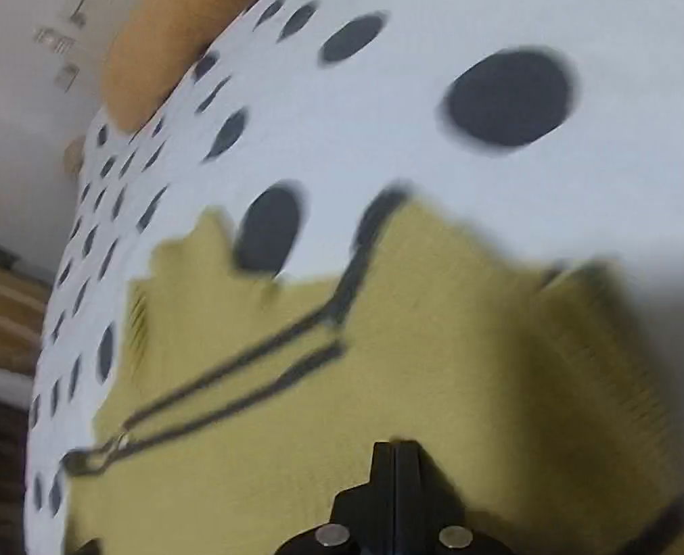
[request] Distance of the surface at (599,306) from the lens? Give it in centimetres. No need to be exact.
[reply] Approx. 11 cm
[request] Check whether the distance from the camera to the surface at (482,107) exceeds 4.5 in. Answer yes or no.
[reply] Yes
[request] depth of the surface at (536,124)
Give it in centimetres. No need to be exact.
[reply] Approx. 17 cm
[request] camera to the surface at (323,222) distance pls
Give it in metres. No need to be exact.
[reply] Approx. 0.23 m
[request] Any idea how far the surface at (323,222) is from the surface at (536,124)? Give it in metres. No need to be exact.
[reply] Approx. 0.12 m
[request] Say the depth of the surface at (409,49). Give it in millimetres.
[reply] Approx. 264 mm
